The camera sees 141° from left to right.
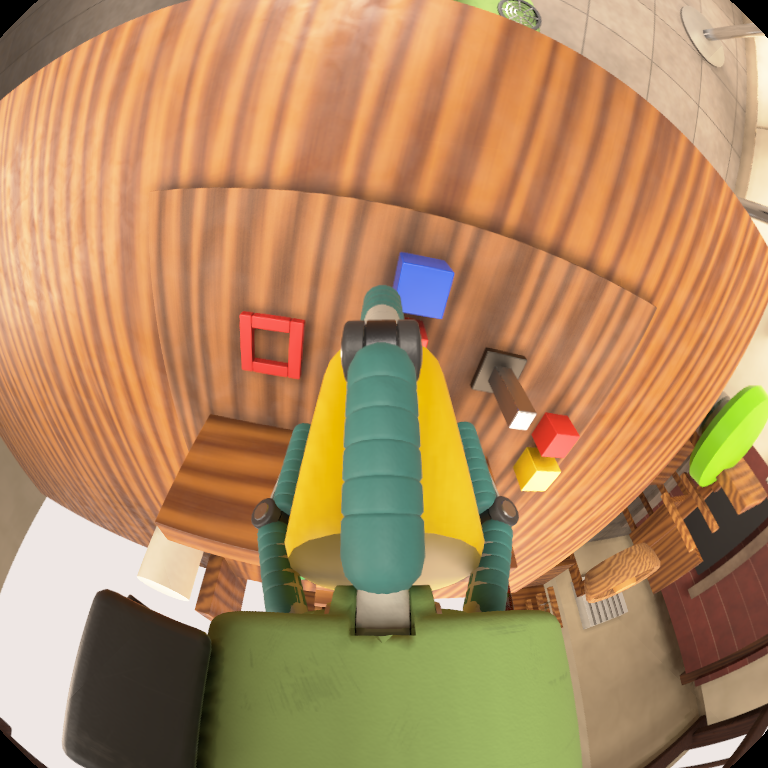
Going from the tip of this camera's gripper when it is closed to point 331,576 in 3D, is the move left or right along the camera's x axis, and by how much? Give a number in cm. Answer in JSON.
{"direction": "left", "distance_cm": 1.8}

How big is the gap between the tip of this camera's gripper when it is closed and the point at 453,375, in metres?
0.283

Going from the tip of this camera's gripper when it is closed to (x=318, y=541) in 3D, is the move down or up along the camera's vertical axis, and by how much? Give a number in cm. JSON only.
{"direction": "down", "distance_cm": 3.2}

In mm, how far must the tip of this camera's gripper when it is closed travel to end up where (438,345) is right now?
256

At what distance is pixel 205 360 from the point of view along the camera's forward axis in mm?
382

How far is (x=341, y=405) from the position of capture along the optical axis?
0.368ft

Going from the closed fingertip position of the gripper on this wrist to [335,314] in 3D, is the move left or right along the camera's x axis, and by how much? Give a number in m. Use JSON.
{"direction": "left", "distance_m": 0.056}

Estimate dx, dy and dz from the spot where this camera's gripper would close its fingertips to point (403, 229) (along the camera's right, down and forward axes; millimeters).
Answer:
(20, -168, 160)

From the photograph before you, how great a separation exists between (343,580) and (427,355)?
10.5 cm

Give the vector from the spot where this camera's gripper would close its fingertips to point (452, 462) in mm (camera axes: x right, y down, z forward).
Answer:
(22, 15, -38)

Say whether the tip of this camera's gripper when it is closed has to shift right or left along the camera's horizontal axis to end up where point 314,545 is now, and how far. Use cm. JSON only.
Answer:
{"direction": "left", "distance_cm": 1.9}

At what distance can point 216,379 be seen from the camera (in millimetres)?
401

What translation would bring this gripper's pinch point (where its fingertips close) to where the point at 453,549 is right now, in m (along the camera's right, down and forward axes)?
(0.020, 0.037, -0.055)

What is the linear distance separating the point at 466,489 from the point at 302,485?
5.2cm

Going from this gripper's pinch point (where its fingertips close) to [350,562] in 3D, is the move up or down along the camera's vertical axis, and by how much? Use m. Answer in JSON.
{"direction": "down", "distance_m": 0.017}

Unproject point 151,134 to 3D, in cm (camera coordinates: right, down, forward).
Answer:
(-27.9, -30.0, 21.1)

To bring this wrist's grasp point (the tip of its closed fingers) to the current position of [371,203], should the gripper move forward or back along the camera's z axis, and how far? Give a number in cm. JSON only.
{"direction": "forward", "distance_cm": 14.4}

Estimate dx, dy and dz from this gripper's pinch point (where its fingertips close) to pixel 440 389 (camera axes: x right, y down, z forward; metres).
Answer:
(0.024, -0.008, -0.001)

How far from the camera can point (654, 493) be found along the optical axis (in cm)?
219.0
